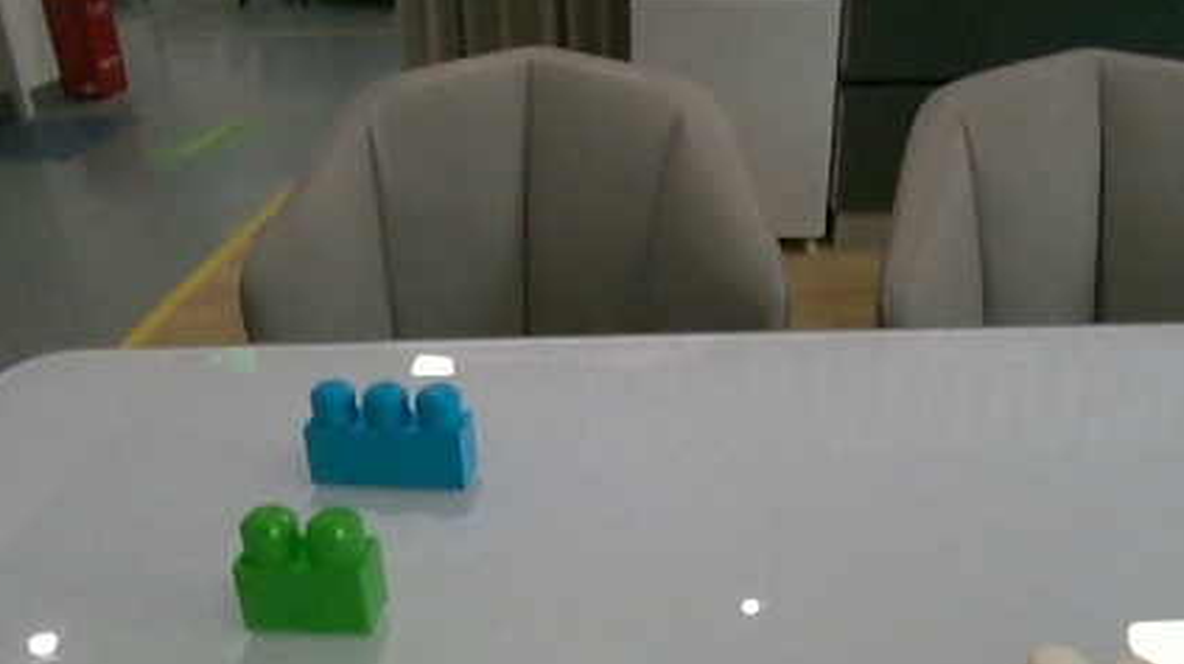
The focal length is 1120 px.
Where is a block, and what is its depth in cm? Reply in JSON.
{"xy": [379, 441], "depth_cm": 65.5}
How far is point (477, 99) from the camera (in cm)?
104.8
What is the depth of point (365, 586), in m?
0.533
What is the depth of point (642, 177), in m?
1.023
